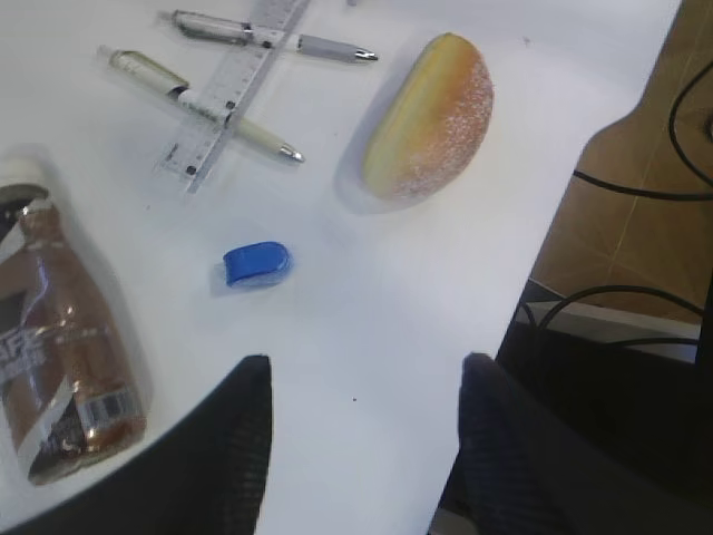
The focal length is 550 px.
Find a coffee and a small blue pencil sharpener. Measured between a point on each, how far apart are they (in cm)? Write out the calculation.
Coffee: pixel (61, 344), depth ≈ 26.4 cm
Small blue pencil sharpener: pixel (256, 264), depth ≈ 30.8 cm
Offset across the image ≈ 9.2 cm
Depth offset = 30.8 − 26.4 = 4.4 cm
Total distance = √(offset across the image² + depth offset²) = √(9.2² + 4.4²) = 10.2 cm
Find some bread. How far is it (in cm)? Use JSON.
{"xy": [429, 118], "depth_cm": 32.1}
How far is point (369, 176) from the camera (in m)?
0.335
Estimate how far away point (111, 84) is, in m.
0.359
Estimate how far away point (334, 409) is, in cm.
33.0
